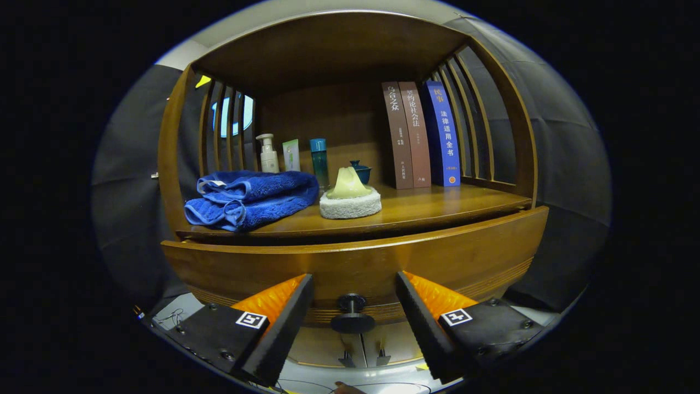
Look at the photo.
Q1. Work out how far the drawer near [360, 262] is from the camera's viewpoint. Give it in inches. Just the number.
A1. 5

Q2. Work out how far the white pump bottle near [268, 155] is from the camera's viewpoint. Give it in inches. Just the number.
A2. 16

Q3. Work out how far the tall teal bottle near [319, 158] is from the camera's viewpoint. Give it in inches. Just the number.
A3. 16

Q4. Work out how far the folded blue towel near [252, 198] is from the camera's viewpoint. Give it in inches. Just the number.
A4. 8

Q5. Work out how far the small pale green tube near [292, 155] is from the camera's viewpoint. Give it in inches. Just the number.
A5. 16

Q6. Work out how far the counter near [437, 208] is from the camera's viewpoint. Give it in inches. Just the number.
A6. 8

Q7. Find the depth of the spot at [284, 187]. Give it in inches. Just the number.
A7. 9

